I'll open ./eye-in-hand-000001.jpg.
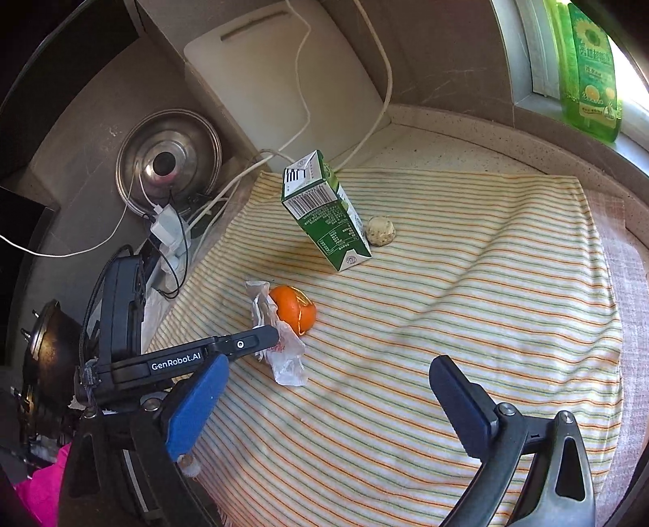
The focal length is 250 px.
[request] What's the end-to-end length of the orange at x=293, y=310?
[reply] 5.1 centimetres
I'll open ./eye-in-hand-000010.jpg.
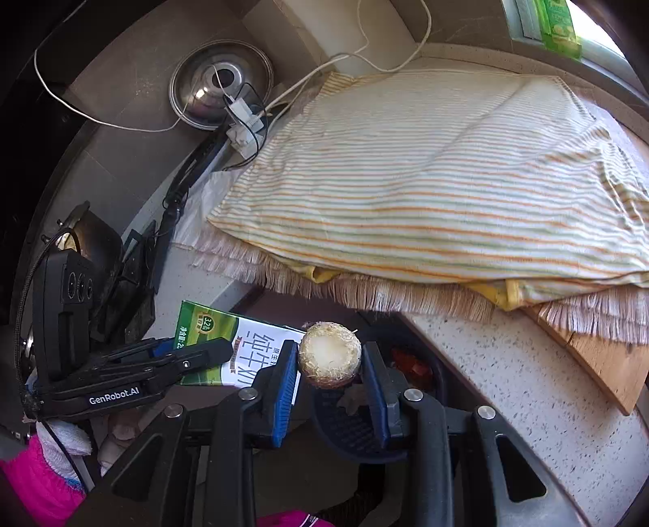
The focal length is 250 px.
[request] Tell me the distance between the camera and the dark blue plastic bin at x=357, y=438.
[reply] 42.8 centimetres
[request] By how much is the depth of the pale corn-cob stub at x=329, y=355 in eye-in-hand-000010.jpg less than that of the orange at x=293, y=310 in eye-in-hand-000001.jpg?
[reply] 10.6 centimetres
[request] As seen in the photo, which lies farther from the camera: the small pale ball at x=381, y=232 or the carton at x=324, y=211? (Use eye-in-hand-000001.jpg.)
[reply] the small pale ball
